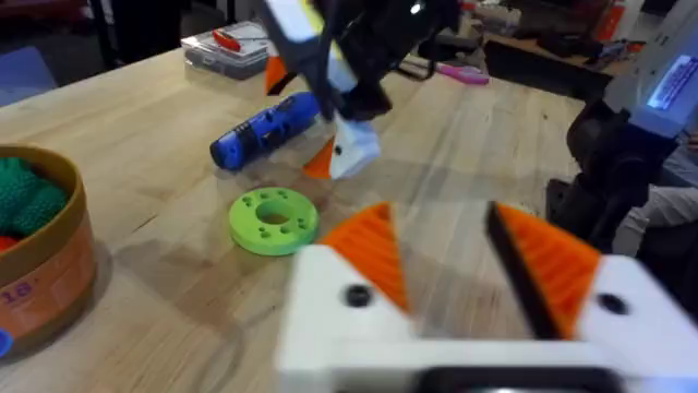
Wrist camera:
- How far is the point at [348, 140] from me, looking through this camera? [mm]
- 403 mm
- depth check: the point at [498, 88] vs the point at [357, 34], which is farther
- the point at [498, 88]
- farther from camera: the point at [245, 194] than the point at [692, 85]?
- yes
